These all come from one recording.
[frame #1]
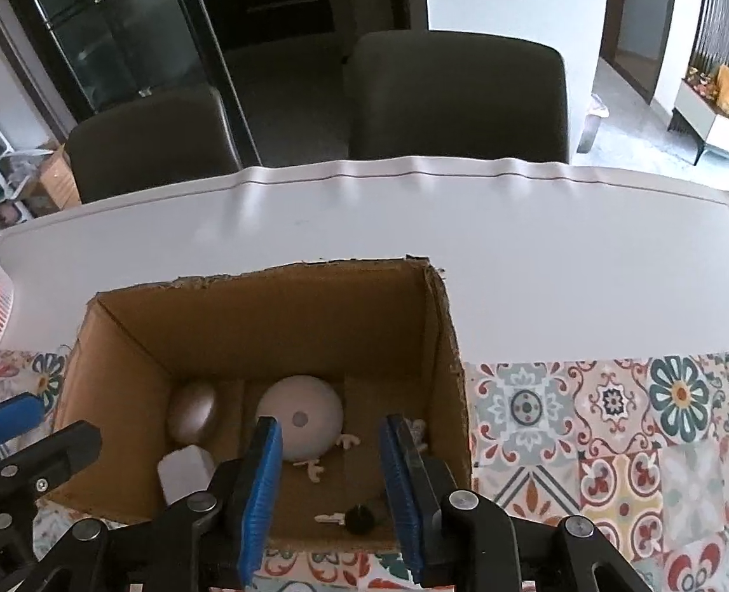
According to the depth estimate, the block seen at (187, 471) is two hundred sixty-four millimetres from the camera.
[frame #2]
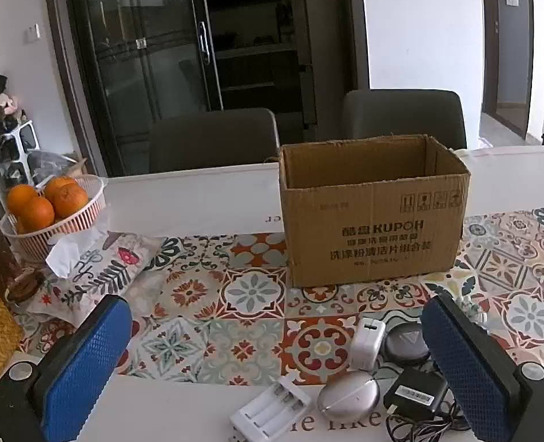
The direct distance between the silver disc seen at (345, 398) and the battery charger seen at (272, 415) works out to seventy-seven millimetres.
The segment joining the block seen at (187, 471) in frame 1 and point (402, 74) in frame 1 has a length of six hundred thirty-five millimetres.
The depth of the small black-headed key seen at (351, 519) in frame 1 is two hundred fifty-nine millimetres.
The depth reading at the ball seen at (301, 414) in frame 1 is two hundred eighty-nine millimetres.
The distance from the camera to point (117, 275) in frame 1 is four hundred fifty-five millimetres.
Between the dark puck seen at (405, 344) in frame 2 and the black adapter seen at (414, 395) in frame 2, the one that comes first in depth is the black adapter.
